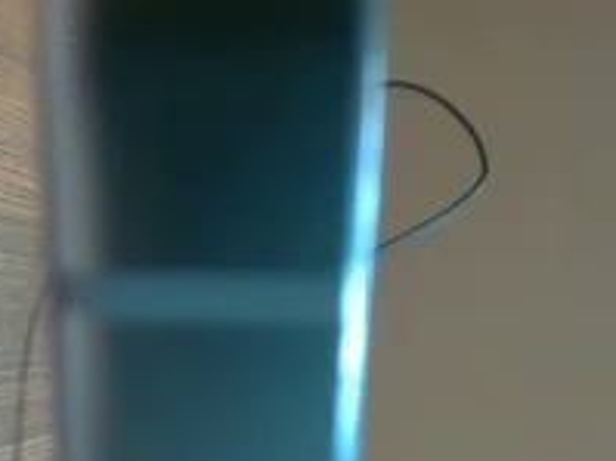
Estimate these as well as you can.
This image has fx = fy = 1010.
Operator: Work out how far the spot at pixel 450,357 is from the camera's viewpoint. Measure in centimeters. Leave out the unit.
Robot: 100.9
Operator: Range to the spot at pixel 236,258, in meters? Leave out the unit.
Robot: 0.049
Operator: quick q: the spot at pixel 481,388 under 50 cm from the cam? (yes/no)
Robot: no
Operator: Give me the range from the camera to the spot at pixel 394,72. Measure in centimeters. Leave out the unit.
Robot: 103.0
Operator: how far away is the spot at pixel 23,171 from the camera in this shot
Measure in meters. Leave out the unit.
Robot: 0.350
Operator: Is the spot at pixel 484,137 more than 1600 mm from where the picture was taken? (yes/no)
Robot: no
